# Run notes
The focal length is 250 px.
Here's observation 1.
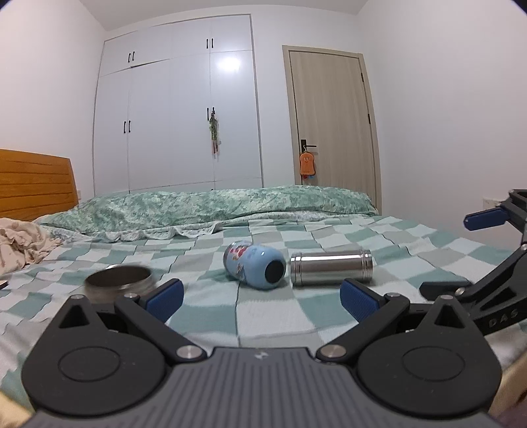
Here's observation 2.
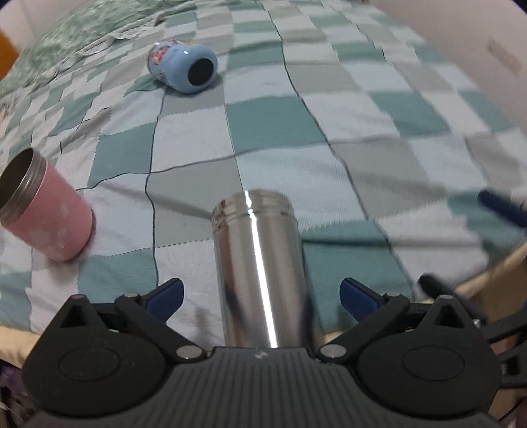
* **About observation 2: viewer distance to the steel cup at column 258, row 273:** 0.13 m
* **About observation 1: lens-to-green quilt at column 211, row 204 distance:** 1.11 m
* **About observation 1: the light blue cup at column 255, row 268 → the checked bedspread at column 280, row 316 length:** 0.12 m
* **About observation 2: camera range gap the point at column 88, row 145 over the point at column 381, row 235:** 0.11 m
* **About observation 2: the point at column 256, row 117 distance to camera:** 0.28 m
